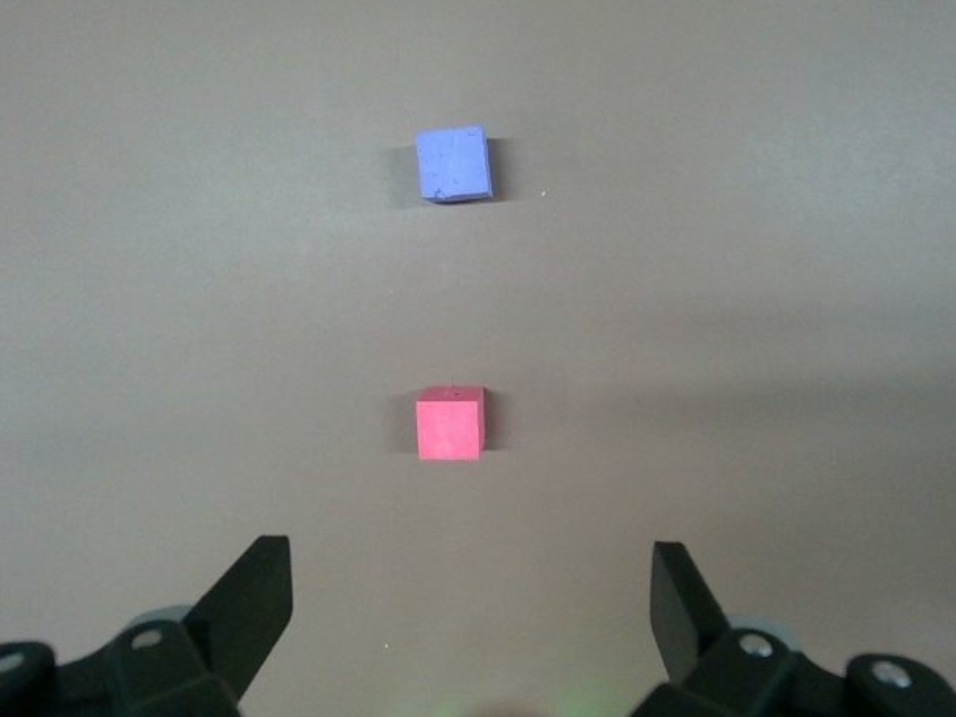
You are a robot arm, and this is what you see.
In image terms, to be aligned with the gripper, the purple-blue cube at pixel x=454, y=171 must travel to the right.
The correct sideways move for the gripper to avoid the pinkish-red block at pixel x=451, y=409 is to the right.
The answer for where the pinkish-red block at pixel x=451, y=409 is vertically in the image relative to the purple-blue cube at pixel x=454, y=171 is down.
